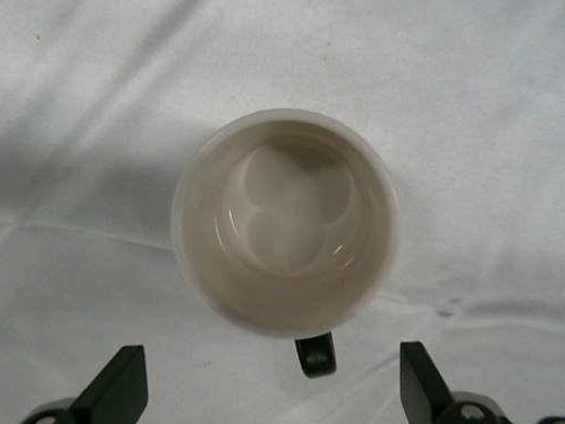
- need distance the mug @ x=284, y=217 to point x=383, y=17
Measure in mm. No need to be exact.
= 131
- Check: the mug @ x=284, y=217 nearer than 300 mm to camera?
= yes
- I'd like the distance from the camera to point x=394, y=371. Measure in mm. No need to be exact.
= 263
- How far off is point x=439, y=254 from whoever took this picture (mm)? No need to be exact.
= 256
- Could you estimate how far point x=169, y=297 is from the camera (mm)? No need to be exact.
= 271
